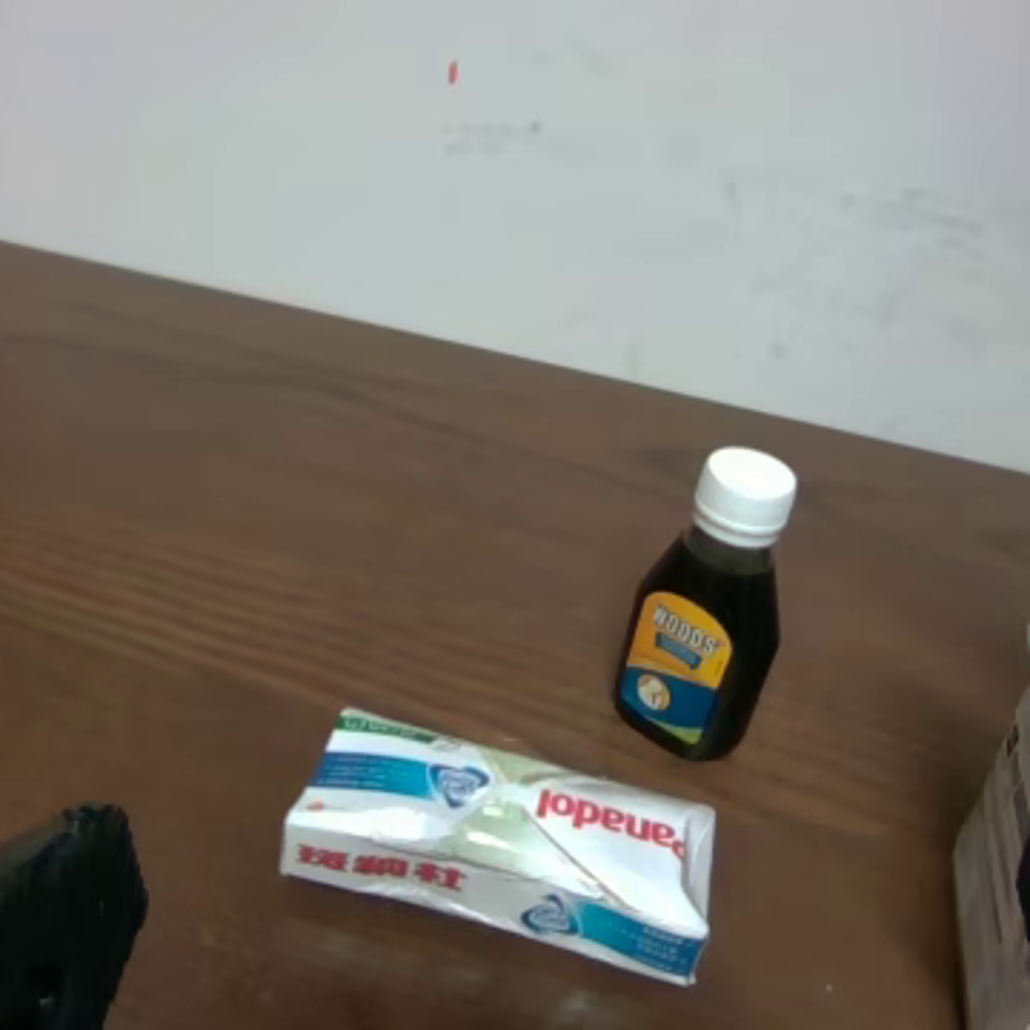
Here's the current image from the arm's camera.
The estimated width of the white cap is 1.2 inches.
